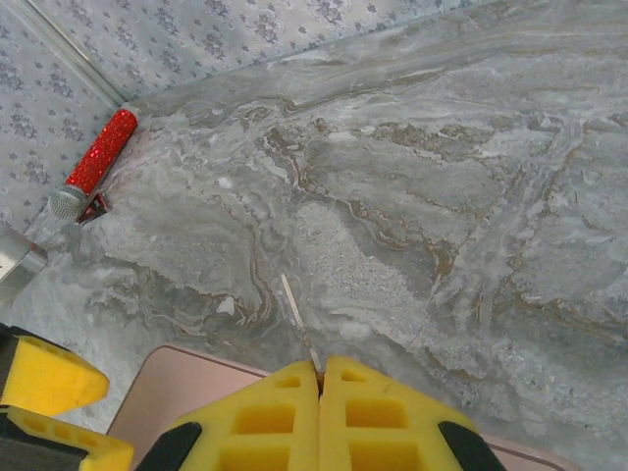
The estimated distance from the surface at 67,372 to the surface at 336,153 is 0.307m.
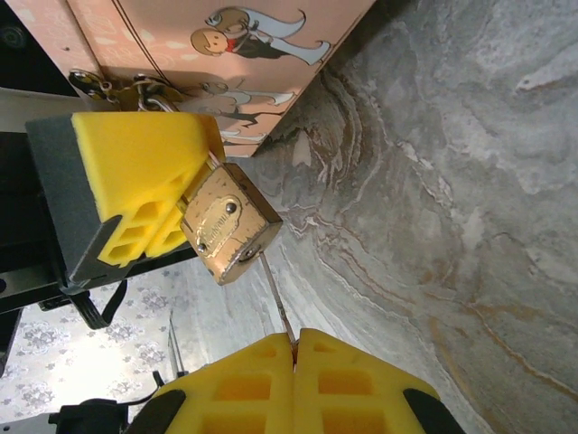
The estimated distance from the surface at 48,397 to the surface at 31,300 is 0.694m.
